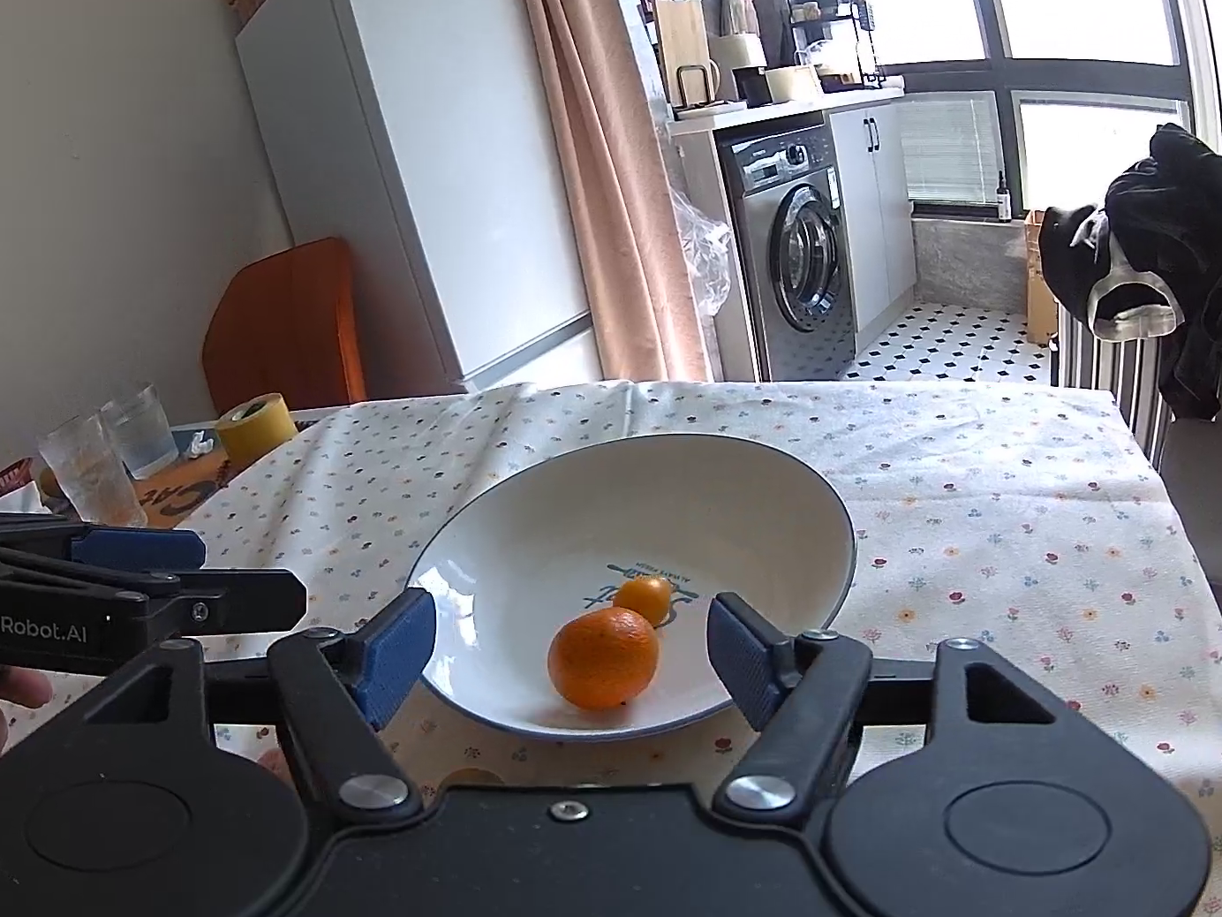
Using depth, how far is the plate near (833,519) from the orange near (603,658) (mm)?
121
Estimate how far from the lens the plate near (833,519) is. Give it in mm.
274
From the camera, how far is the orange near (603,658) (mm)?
232
